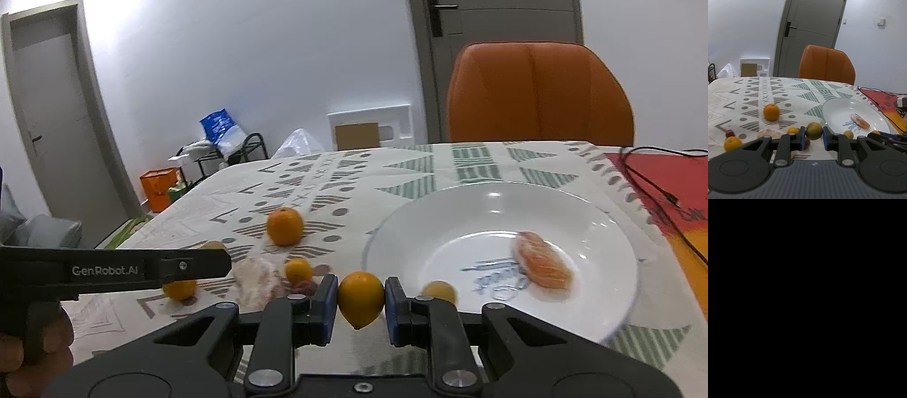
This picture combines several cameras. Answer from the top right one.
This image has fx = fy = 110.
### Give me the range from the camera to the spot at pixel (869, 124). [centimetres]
31.0

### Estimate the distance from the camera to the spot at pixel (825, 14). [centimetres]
134.6

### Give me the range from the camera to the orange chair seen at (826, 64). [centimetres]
82.4

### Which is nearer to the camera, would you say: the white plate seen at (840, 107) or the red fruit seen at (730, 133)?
red fruit

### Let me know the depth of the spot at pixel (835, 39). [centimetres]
161.0

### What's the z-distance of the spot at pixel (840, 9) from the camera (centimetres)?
132.7

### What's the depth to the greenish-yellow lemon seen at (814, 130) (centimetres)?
13.4

